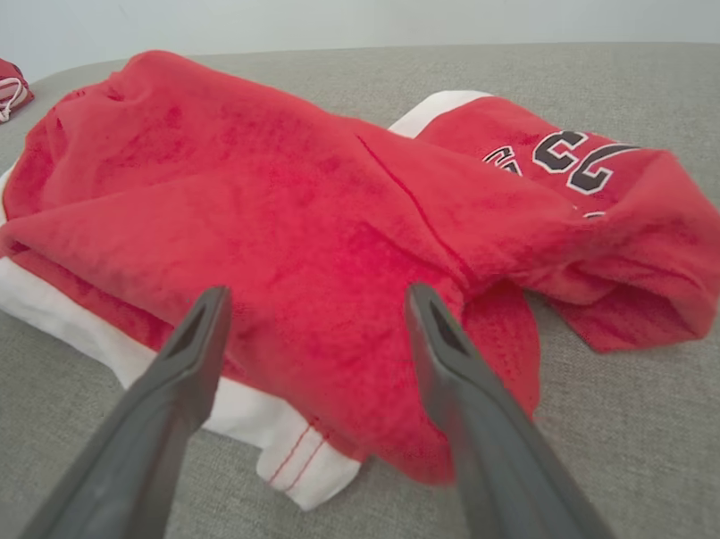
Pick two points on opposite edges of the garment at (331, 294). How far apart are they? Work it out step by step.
Physical size ≈ 12.7 cm
Edges: (269, 485), (386, 129)
Size in pixels = √((386 − 269)² + (485 − 129)²) = 375 px
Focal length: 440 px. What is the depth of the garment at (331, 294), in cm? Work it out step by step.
Depth = focal length × physical size / size in pixels = 440 × 12.7 / 375 = 14.9 cm
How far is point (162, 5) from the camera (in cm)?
66.7
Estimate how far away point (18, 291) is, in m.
0.17
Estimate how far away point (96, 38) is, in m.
0.76
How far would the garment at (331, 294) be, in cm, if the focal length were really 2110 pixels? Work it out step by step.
Depth = focal length × physical size / size in pixels = 2110 × 12.7 / 375 = 71.5 cm
